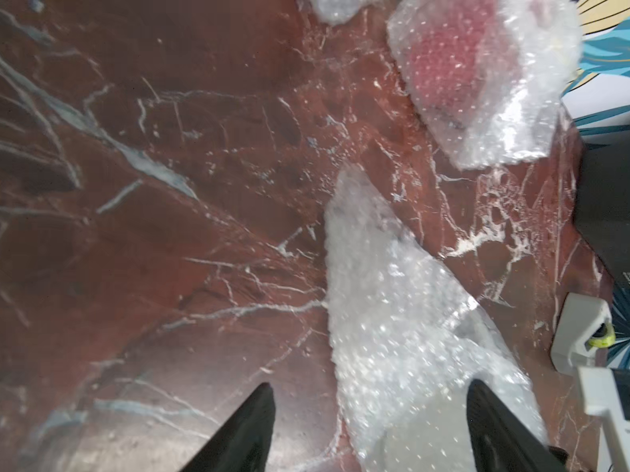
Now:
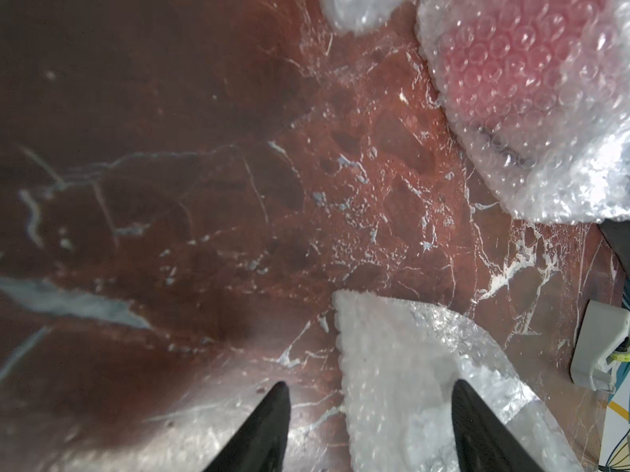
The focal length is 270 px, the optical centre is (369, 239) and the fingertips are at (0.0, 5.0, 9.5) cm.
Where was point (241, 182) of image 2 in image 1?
[259, 120]
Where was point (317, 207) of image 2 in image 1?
[310, 147]
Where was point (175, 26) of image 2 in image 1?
[226, 21]
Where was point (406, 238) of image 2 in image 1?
[379, 187]
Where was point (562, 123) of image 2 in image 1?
[481, 92]
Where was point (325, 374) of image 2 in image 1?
[311, 271]
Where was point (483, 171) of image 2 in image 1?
[437, 138]
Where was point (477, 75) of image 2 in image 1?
[427, 65]
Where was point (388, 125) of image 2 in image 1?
[365, 101]
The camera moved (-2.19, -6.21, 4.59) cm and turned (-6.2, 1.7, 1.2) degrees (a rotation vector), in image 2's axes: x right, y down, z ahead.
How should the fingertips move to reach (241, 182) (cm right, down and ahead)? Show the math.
In image 1: (259, 120)
Lens distortion: small
With the camera's turn undone = (259, 120) rotated by (6.2, -1.7, -1.2) degrees = (240, 84)
Parallax in y = 84 - 182 = -98 px
Pixels from centre = 84 - 239 = -155 px
Depth = (focal length · move down - pixels from centre · move ahead) / parallax = (270 · (-6.21) - (-155) · 4.59) / (-98) = (-1676.7 - (-711.45)) / (-98) = -965.25 / (-98) = 9.8 cm
Right of the camera ≈ -4.7 cm
Down from the camera ≈ -1.9 cm
Offset = (right, down, depth) - fingertips = (-4.7, -1.9, 9.8) - (0.0, 5.0, 9.5) = (-4.7, -6.9, 0.3) cm
Is that point where the fingertips would close? no
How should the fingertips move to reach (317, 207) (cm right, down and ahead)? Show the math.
In image 1: (310, 147)
Lens distortion: small
With the camera's turn undone = (310, 147) rotated by (6.2, -1.7, -1.2) degrees = (296, 114)
Parallax in y = 114 - 207 = -93 px
Pixels from centre = 114 - 239 = -125 px
Depth = (focal length · move down - pixels from centre · move ahead) / parallax = (270 · (-6.21) - (-125) · 4.59) / (-93) = (-1676.7 - (-573.75)) / (-93) = -1102.95 / (-93) = 11.9 cm
Right of the camera = (x - centre x) · depth / focal length = (317 - 369) · 11.9 / 270 = -2.3 cm
Down from the camera = (y - centre y) · depth / focal length = (207 - 239) · 11.9 / 270 = -1.4 cm
Offset = (right, down, depth) - fingertips = (-2.3, -1.4, 11.9) - (0.0, 5.0, 9.5) = (-2.3, -6.4, 2.4) cm
Is that point where the fingertips would close? no
